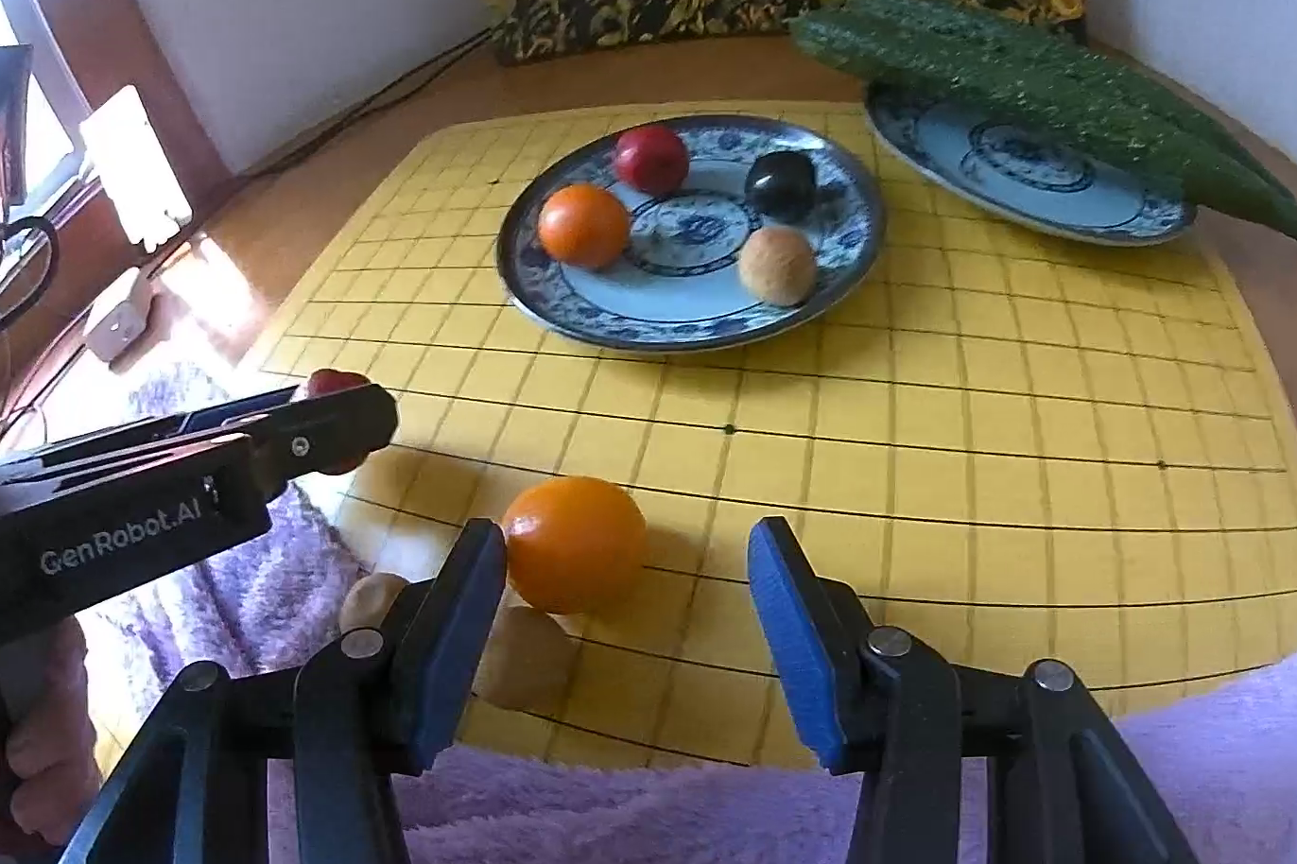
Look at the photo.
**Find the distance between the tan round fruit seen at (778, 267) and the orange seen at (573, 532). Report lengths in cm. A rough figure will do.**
10

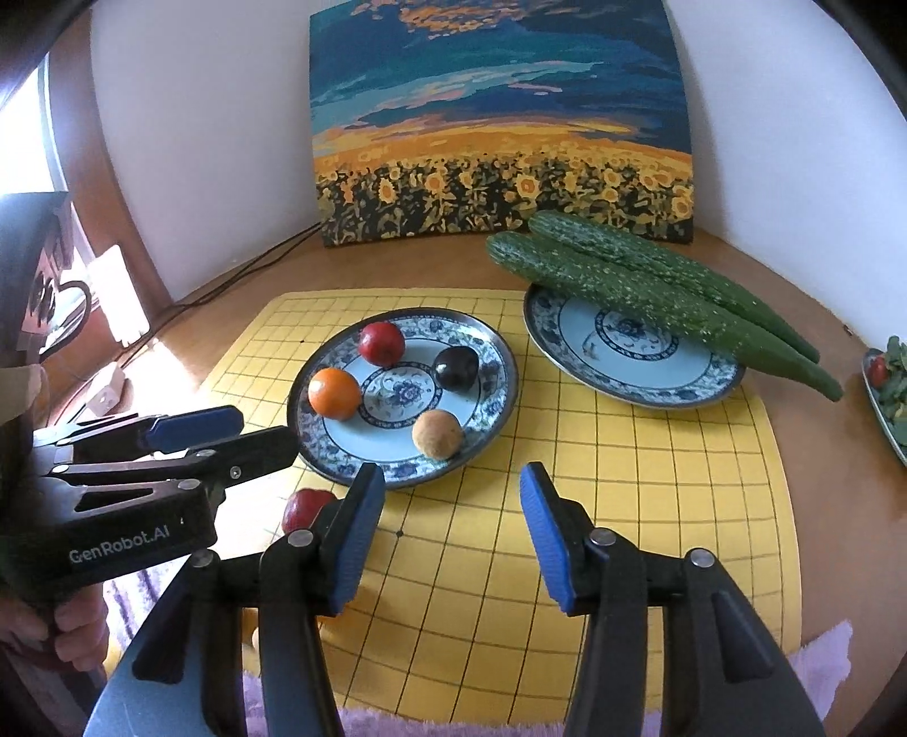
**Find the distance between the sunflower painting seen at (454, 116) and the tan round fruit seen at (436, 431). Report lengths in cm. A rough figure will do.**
37

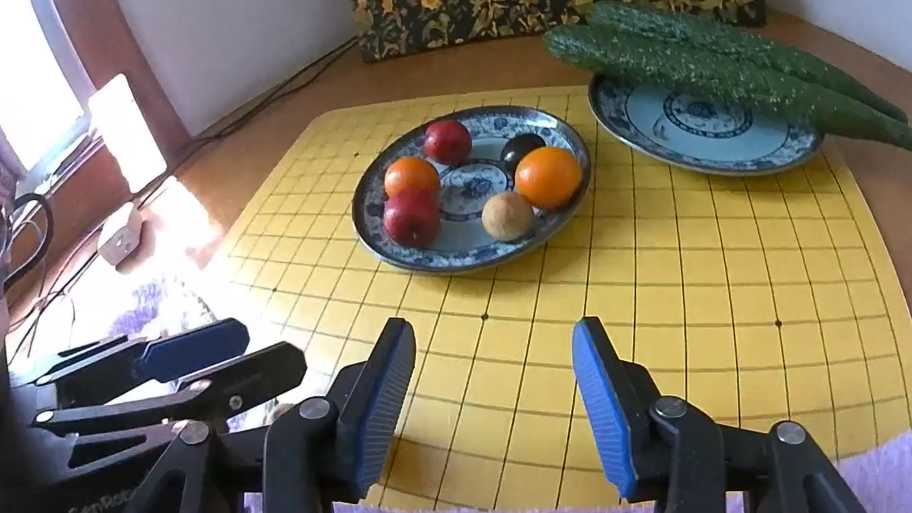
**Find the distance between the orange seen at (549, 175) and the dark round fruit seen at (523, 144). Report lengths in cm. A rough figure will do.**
4

